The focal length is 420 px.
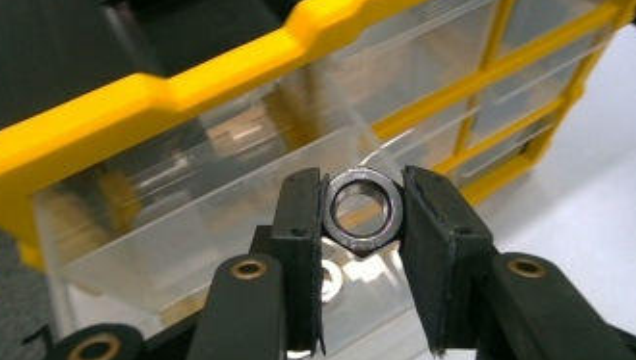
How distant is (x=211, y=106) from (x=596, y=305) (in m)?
0.41

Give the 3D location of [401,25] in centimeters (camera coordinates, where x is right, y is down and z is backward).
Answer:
(3.7, -6.7, -18.2)

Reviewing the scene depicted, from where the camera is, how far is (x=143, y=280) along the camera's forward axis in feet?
0.55

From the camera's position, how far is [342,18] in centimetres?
15.8

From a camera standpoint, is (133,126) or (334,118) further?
(334,118)

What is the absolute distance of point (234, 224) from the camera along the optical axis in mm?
172

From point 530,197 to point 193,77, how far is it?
1.357 ft

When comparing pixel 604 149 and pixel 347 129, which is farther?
pixel 604 149

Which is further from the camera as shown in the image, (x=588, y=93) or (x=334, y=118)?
(x=588, y=93)

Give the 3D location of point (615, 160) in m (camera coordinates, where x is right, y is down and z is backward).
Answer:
(0.338, -0.022, -0.470)

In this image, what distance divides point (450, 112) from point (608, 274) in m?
0.27

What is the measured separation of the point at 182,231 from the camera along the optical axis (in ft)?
0.51

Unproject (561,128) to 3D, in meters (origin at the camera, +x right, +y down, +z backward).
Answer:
(0.293, -0.063, -0.499)

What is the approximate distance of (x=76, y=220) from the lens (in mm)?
168

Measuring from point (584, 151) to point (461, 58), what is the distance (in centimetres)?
32.7

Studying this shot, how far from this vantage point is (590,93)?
1.721 ft

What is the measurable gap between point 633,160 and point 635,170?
0.044 feet

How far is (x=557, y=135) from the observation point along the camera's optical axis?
494 millimetres

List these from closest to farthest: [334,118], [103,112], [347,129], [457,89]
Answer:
1. [103,112]
2. [347,129]
3. [334,118]
4. [457,89]

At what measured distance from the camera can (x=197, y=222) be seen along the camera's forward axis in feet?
0.51

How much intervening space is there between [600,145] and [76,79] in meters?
0.53

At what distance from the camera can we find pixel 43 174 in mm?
139

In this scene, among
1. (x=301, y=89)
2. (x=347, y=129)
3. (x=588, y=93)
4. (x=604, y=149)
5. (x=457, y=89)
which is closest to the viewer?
(x=347, y=129)
